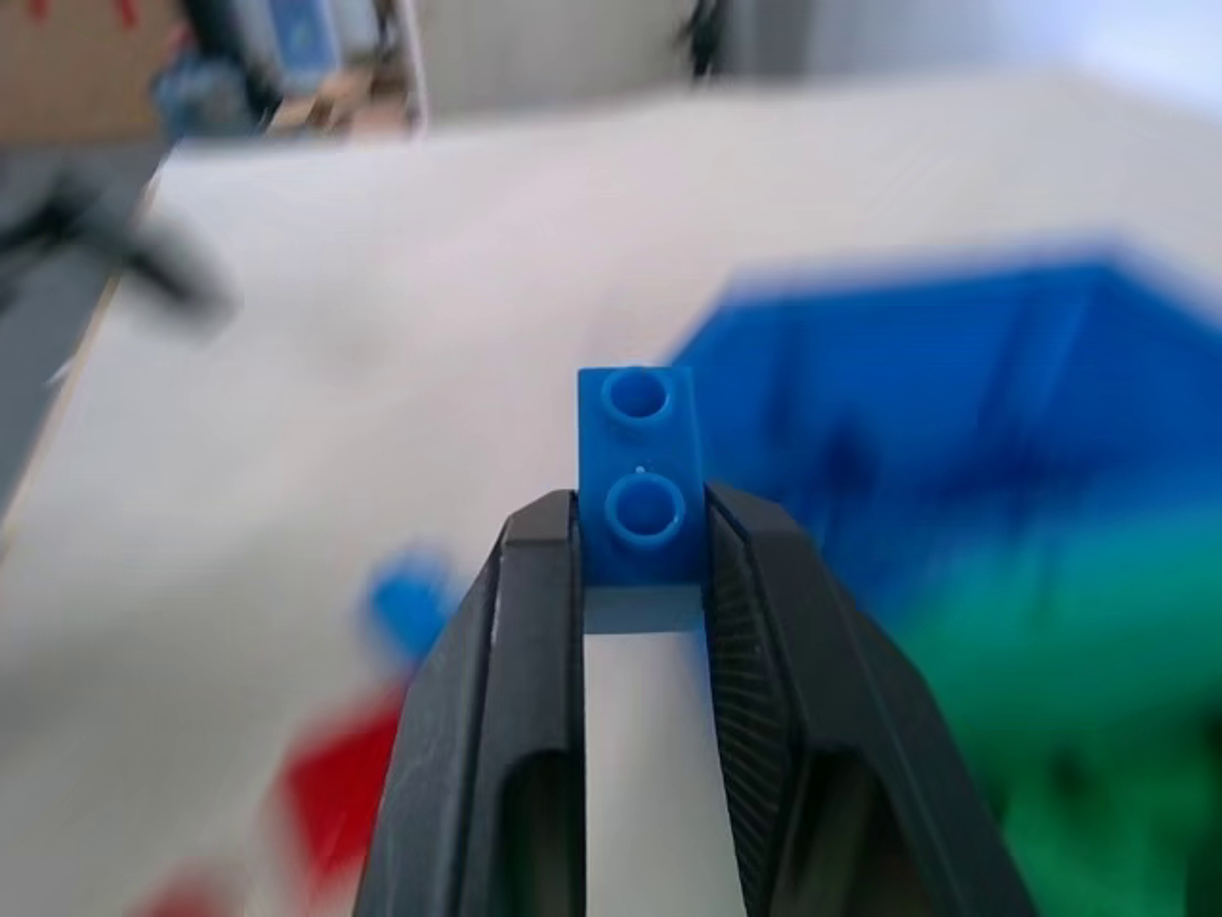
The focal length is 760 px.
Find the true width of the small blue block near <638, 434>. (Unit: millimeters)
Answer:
16 millimetres
